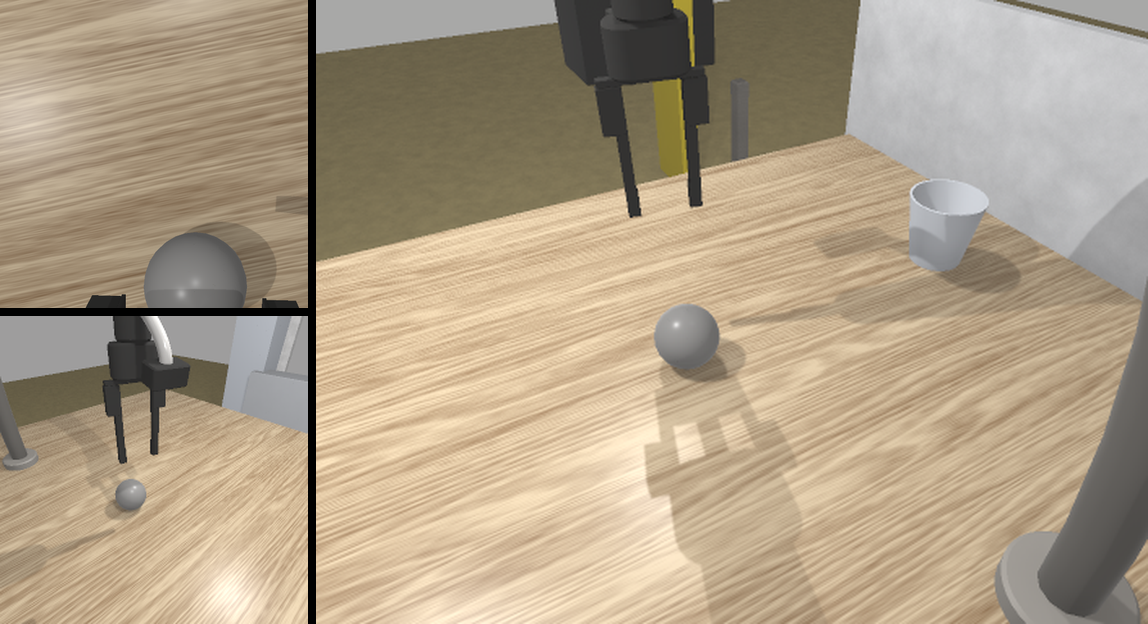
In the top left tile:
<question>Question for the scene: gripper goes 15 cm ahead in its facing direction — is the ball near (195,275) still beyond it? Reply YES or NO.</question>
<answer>NO.</answer>
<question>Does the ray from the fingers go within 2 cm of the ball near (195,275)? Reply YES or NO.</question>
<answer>NO.</answer>
